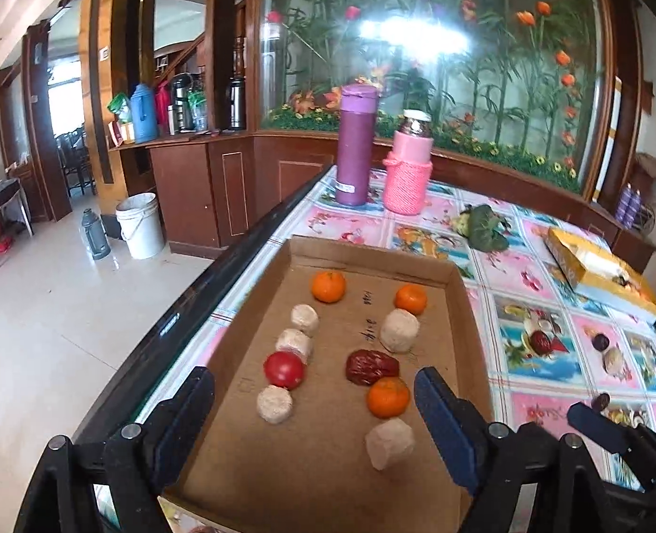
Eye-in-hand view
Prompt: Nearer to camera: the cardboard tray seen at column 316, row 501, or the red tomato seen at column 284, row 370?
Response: the cardboard tray

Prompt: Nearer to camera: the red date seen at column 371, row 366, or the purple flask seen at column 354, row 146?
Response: the red date

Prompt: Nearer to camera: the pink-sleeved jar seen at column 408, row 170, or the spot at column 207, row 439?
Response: the spot at column 207, row 439

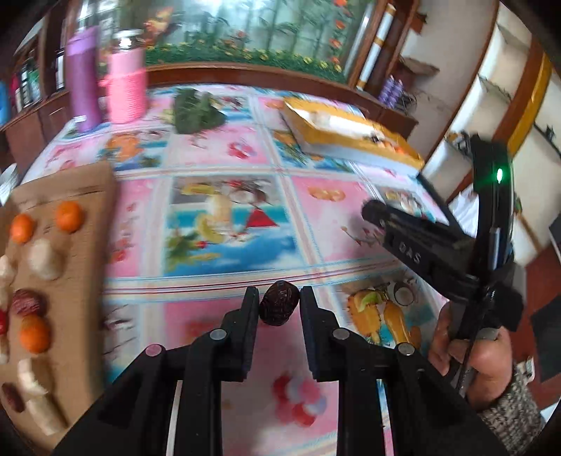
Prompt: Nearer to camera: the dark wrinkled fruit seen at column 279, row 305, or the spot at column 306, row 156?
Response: the dark wrinkled fruit seen at column 279, row 305

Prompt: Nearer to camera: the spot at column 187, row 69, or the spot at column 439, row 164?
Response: the spot at column 187, row 69

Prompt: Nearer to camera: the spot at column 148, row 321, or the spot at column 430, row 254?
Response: the spot at column 430, row 254

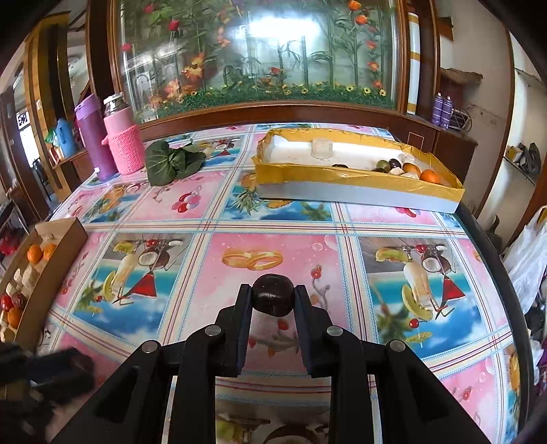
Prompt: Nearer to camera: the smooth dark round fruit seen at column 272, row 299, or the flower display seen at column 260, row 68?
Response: the smooth dark round fruit

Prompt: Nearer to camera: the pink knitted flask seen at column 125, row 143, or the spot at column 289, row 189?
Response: the spot at column 289, row 189

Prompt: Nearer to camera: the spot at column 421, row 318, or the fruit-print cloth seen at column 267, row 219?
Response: the spot at column 421, row 318

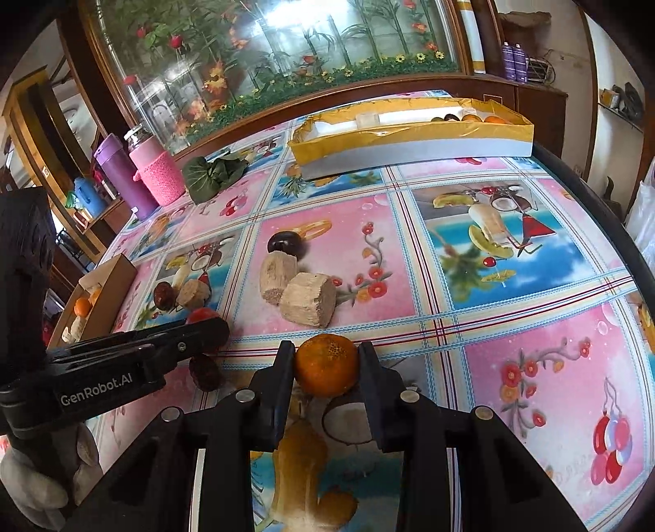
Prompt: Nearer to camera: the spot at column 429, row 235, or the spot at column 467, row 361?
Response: the spot at column 467, row 361

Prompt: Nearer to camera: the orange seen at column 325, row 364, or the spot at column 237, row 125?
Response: the orange seen at column 325, row 364

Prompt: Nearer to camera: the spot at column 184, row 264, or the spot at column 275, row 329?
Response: the spot at column 275, row 329

